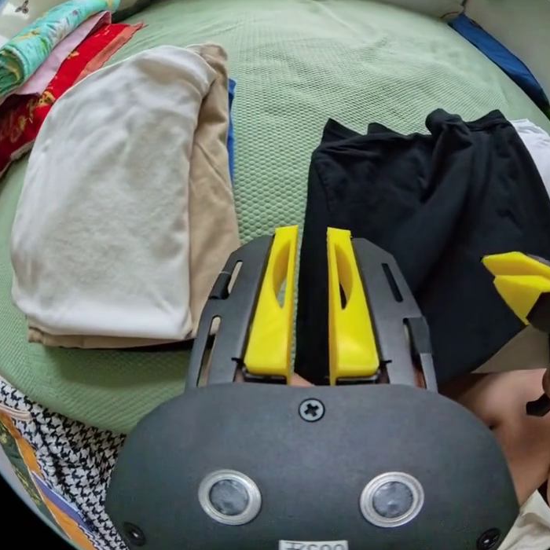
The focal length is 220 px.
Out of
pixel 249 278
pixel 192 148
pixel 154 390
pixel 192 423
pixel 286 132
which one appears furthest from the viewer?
pixel 286 132

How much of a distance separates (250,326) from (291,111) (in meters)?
0.312

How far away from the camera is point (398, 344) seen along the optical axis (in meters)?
0.066

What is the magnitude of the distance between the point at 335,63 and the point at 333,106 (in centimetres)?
15.7

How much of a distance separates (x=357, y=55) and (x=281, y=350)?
0.570m

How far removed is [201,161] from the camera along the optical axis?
0.615 ft

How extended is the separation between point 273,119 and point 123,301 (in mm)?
284

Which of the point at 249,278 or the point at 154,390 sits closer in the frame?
the point at 249,278

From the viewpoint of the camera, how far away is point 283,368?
67 millimetres

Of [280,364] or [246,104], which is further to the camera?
[246,104]

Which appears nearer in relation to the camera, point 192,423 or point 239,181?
point 192,423

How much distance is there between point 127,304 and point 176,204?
0.313ft

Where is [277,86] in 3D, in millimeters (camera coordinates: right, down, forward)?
(-9, -296, 271)

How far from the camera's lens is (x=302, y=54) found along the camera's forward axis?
29.5 cm

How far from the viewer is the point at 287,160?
0.246 m

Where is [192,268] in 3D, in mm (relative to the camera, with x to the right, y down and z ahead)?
(-73, -5, 193)

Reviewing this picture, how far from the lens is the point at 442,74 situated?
0.968 ft

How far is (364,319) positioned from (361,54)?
56.5cm

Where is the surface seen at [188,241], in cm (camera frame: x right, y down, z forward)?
(-7.7, -2.7, 18.9)

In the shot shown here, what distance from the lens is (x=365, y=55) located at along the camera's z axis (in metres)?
0.302

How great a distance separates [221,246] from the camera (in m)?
0.193

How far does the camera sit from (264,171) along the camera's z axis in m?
0.243

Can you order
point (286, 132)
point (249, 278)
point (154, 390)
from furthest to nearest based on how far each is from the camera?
point (286, 132) → point (154, 390) → point (249, 278)
